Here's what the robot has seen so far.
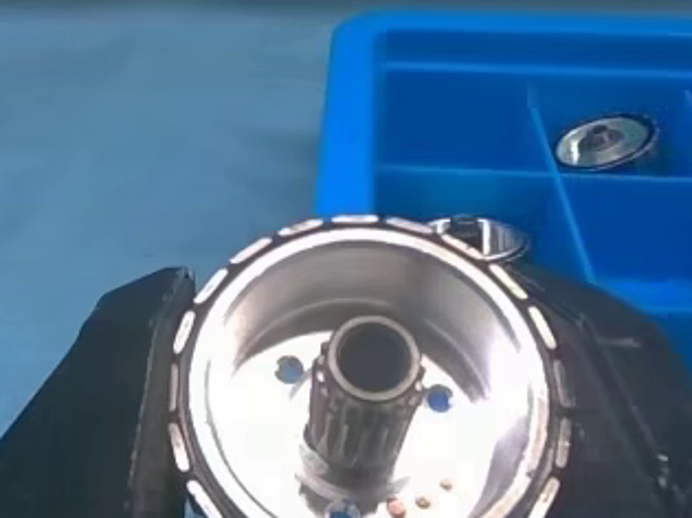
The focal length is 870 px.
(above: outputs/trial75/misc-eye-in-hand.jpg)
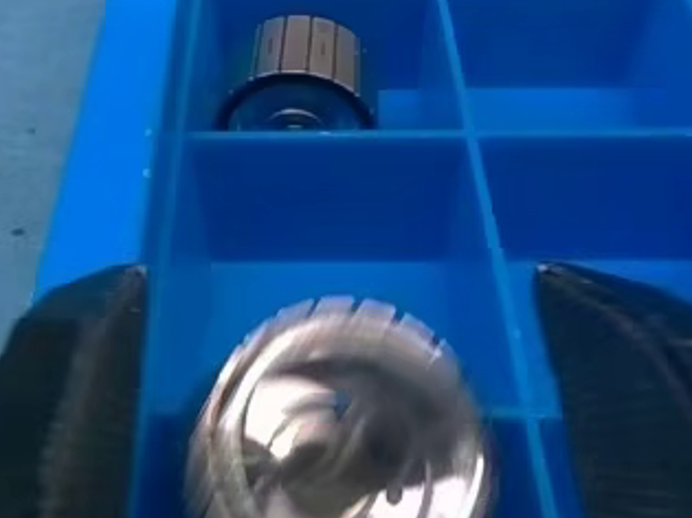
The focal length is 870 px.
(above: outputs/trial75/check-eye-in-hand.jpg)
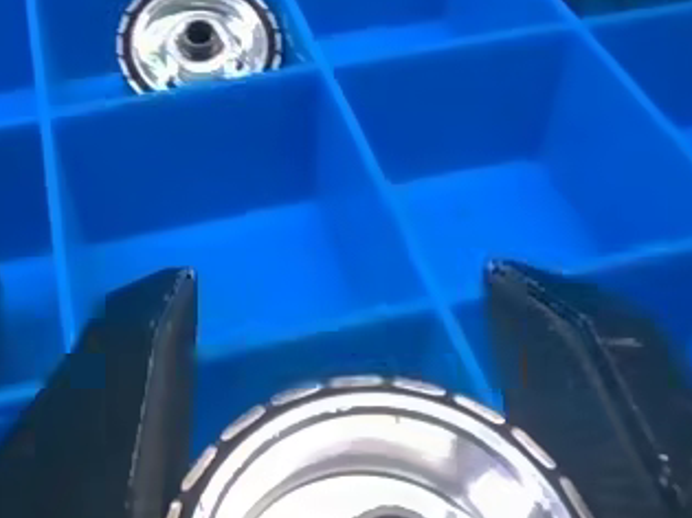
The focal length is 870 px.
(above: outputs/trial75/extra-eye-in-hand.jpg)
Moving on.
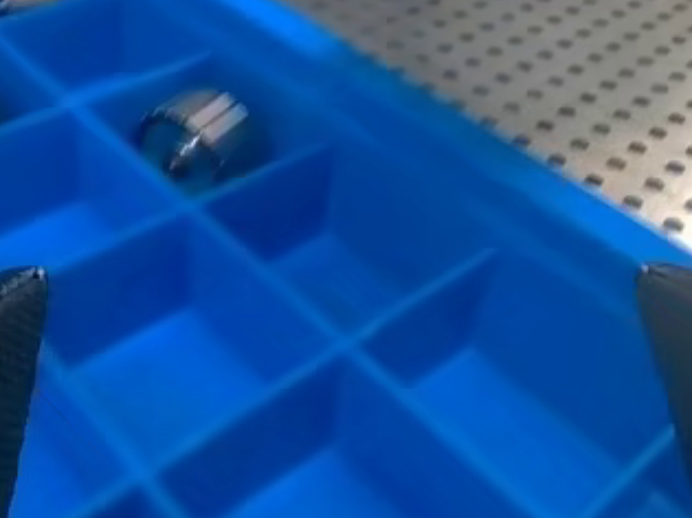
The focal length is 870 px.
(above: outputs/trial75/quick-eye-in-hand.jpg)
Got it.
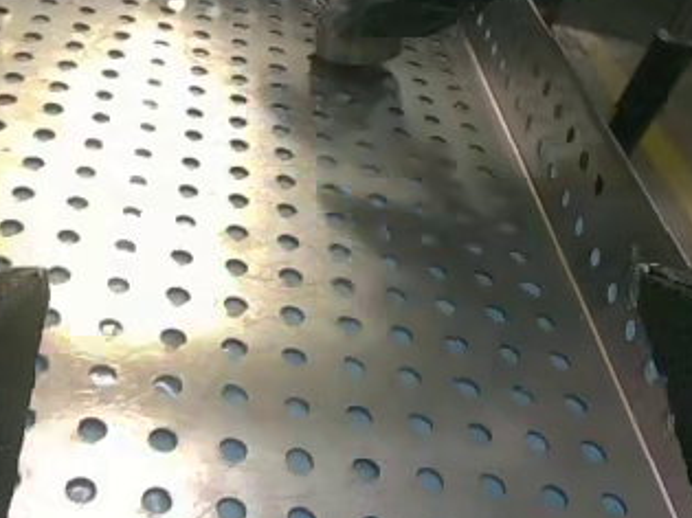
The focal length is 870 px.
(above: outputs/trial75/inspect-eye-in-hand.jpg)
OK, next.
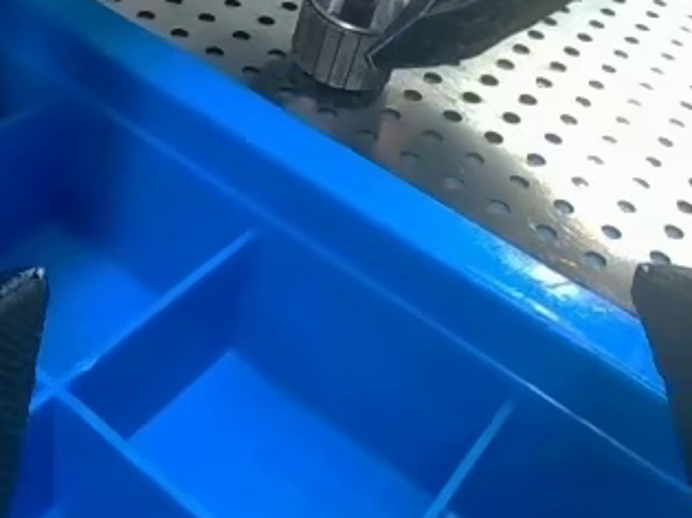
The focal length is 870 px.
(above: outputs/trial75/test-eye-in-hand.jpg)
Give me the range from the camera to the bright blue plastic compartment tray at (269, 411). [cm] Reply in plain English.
The depth at the bright blue plastic compartment tray at (269, 411) is 18.6 cm.

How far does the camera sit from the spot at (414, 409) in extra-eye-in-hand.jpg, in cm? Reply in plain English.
The depth at the spot at (414, 409) in extra-eye-in-hand.jpg is 8.8 cm.

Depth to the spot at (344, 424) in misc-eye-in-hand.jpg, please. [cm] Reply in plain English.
The camera sees the spot at (344, 424) in misc-eye-in-hand.jpg at a depth of 8.2 cm.

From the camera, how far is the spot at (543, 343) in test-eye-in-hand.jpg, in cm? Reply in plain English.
The spot at (543, 343) in test-eye-in-hand.jpg has a depth from the camera of 15.4 cm.

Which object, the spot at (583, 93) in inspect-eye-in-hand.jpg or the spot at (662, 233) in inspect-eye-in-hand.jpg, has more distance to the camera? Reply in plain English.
Comparing how far the spot at (583, 93) in inspect-eye-in-hand.jpg and the spot at (662, 233) in inspect-eye-in-hand.jpg are from the camera, the farther is the spot at (583, 93) in inspect-eye-in-hand.jpg.

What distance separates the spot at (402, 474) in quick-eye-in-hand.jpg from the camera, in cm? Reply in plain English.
In camera coordinates, the spot at (402, 474) in quick-eye-in-hand.jpg has a depth of 19.8 cm.

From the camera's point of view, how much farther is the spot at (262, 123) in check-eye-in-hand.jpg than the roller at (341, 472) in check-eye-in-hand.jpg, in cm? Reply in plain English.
Depth-wise, the spot at (262, 123) in check-eye-in-hand.jpg exceeds the roller at (341, 472) in check-eye-in-hand.jpg by 6.7 cm.

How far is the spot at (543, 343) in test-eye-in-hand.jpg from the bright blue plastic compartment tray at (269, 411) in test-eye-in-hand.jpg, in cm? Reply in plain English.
In the real scene, the spot at (543, 343) in test-eye-in-hand.jpg and the bright blue plastic compartment tray at (269, 411) in test-eye-in-hand.jpg are separated by 6.3 cm, point to point.

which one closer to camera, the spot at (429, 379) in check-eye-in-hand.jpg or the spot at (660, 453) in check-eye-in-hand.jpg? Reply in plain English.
Weighing the spot at (429, 379) in check-eye-in-hand.jpg against the spot at (660, 453) in check-eye-in-hand.jpg for camera distance, the nearer is the spot at (660, 453) in check-eye-in-hand.jpg.

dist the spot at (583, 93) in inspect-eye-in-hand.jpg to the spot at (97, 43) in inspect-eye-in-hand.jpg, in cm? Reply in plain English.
Going straight from the spot at (583, 93) in inspect-eye-in-hand.jpg to the spot at (97, 43) in inspect-eye-in-hand.jpg covers 16.9 cm.

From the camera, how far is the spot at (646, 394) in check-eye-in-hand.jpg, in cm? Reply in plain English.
The depth at the spot at (646, 394) in check-eye-in-hand.jpg is 8.1 cm.

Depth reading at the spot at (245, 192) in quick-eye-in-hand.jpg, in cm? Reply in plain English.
The estimated depth of the spot at (245, 192) in quick-eye-in-hand.jpg from the camera is 22.9 cm.

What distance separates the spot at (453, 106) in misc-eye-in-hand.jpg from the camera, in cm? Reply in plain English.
The z-distance from the camera to the spot at (453, 106) in misc-eye-in-hand.jpg is 28.7 cm.

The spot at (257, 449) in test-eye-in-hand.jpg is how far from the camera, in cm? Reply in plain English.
The spot at (257, 449) in test-eye-in-hand.jpg is at a depth of 17.9 cm.

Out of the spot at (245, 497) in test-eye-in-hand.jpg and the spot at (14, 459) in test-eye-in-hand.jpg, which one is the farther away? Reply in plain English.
Between the spot at (245, 497) in test-eye-in-hand.jpg and the spot at (14, 459) in test-eye-in-hand.jpg, the object deeper in the scene is the spot at (245, 497) in test-eye-in-hand.jpg.

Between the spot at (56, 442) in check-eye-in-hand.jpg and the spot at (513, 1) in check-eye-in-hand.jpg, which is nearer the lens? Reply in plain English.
Weighing the spot at (513, 1) in check-eye-in-hand.jpg against the spot at (56, 442) in check-eye-in-hand.jpg for camera distance, the nearer is the spot at (56, 442) in check-eye-in-hand.jpg.

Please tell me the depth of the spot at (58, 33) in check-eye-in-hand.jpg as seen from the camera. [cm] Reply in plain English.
The range from the camera to the spot at (58, 33) in check-eye-in-hand.jpg is 24.3 cm.

